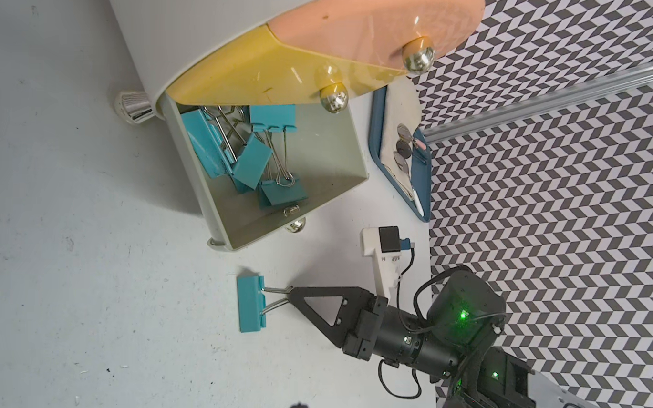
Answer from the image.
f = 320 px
Q: Okay, point column 198, row 214 versus point column 395, row 142: which one's closer to the camera?
A: Point column 198, row 214.
Q: which one closer to camera, point column 167, row 194 or point column 13, row 122?
A: Point column 13, row 122.
Q: From where this photo was taken, how far away is point column 575, row 54 (inches)? A rough figure will do.
A: 26 inches.
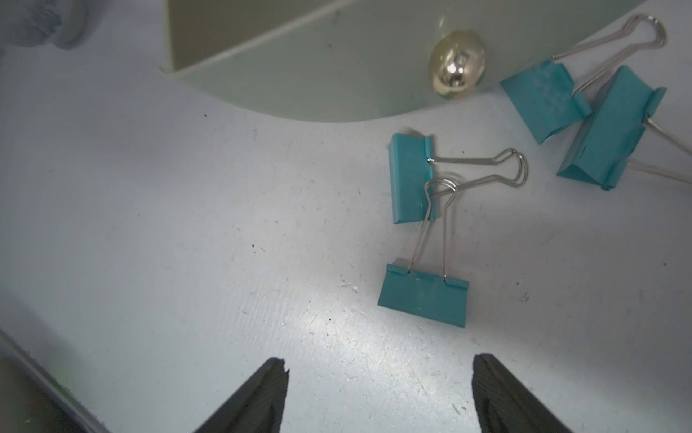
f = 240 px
Q: Okay, point column 358, row 335 versus point column 87, row 393: which one's closer to the camera?
A: Point column 358, row 335.
Q: From where this photo was taken, how far away is point column 449, row 276 (inches)? A rough figure will do.
A: 6 inches.
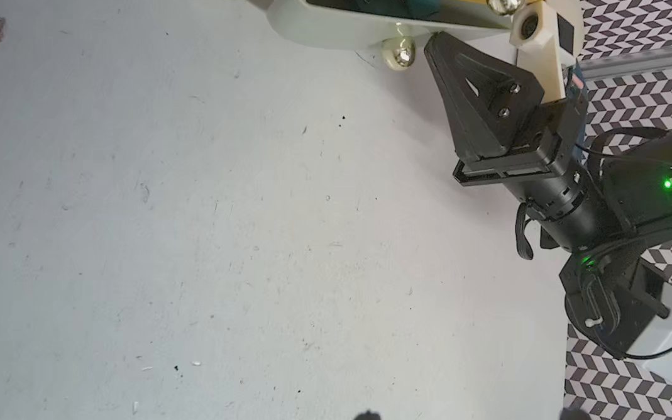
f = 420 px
Q: Okay, point column 173, row 278 versus point column 432, row 354: which one's closer to the camera?
A: Point column 173, row 278.
Q: From where this photo was taken, how far away is point column 266, row 14 (inches)? A rough figure will do.
A: 10 inches.
